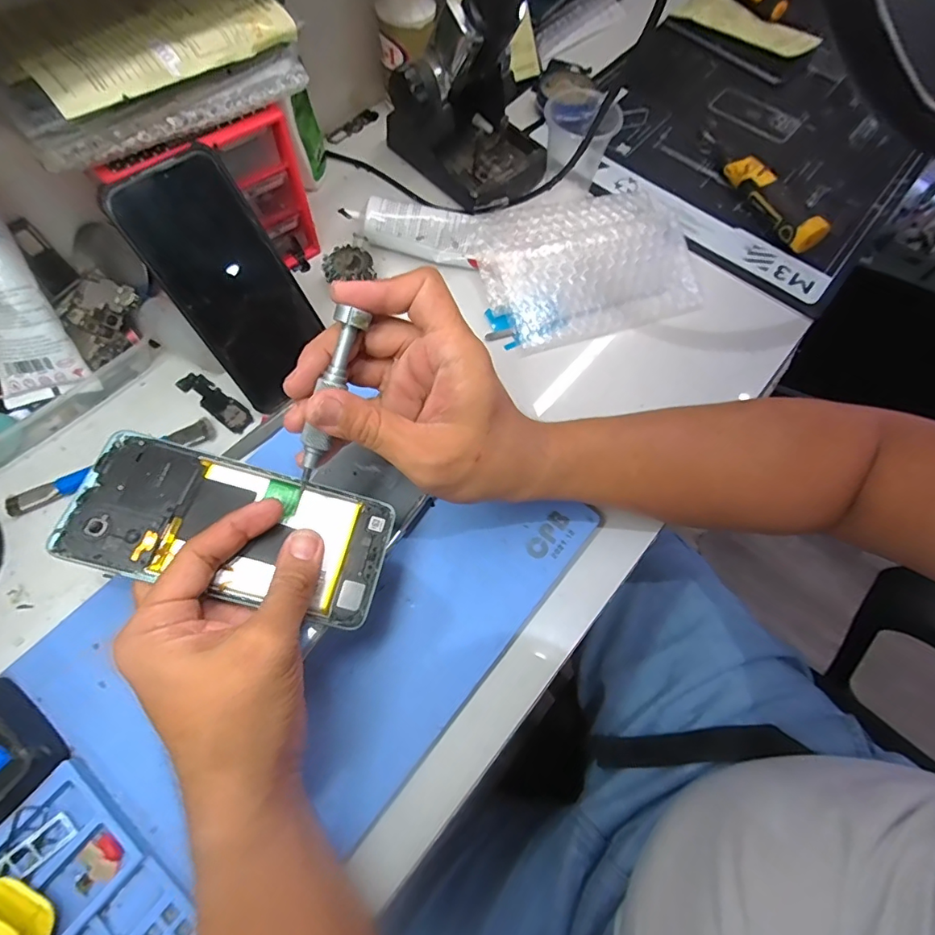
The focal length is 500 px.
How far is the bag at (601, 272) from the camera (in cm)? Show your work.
Opposite edges: (485, 290), (684, 240)
True size parallel to the image plane: about 17.7 cm
Apparent size = sqrt((684 - 485)^2 + (290 - 240)^2) = 205 px
Depth = focal length * true size / apparent size = 500 * 17.7 / 205 = 43.2 cm
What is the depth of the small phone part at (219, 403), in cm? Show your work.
Opposite edges: (185, 376), (248, 427)
True size parallel to the image plane: about 6.2 cm
Apparent size = sqrt((248 - 185)^2 + (427 - 376)^2) = 81 px
Depth = focal length * true size / apparent size = 500 * 6.2 / 81 = 38.3 cm
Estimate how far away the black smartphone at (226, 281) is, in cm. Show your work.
Opposite edges: (121, 181), (284, 403)
True size parallel to the image plane: about 19.1 cm
Apparent size = sqrt((284 - 121)^2 + (403 - 181)^2) = 275 px
Depth = focal length * true size / apparent size = 500 * 19.1 / 275 = 34.7 cm
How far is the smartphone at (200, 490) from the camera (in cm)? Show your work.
Opposite edges: (79, 490), (380, 577)
True size parallel to the image plane: about 17.5 cm
Apparent size = sqrt((380 - 79)^2 + (577 - 490)^2) = 313 px
Depth = focal length * true size / apparent size = 500 * 17.5 / 313 = 28.0 cm
